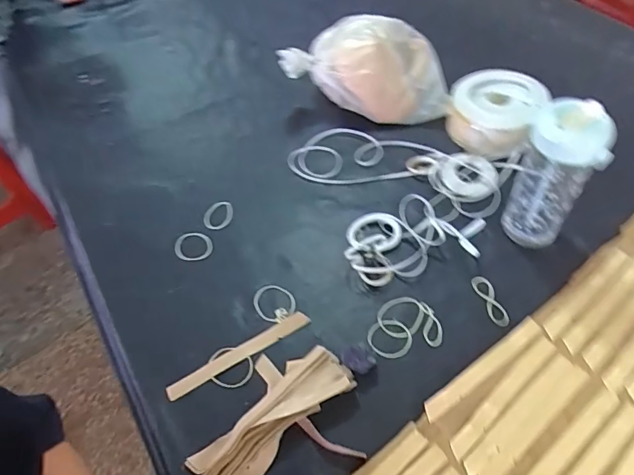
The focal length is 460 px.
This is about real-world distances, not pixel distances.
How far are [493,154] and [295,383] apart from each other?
0.497 meters

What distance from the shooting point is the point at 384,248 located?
2.211 ft

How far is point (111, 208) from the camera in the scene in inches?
29.71

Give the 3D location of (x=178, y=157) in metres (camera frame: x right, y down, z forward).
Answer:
(-0.247, -0.145, 0.838)

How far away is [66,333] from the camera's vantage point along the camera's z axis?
1.428 m

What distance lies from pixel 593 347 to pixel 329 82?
1.970 feet

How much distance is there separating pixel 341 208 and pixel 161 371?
34.5 cm

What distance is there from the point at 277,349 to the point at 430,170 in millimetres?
388

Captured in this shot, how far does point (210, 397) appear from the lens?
1.865 feet

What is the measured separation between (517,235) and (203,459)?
51.2 cm

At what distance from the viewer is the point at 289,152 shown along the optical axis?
81.6cm

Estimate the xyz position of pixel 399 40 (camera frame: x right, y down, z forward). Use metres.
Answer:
(0.154, -0.365, 0.833)

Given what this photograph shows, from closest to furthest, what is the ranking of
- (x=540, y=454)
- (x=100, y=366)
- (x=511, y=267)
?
(x=540, y=454) → (x=511, y=267) → (x=100, y=366)

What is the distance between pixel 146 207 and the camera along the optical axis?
75.9 cm

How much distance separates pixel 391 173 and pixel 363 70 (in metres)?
0.188

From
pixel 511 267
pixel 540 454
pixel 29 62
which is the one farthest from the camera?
pixel 29 62

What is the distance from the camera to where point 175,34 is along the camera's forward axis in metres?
1.037

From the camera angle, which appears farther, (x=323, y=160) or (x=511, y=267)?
(x=323, y=160)

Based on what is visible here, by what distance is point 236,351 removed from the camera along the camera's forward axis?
0.595 meters

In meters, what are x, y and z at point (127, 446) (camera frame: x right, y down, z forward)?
(-0.500, 0.556, 1.252)

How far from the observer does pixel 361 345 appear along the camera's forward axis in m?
0.555

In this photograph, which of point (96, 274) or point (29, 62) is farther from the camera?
point (29, 62)

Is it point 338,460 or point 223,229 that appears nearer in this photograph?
point 338,460
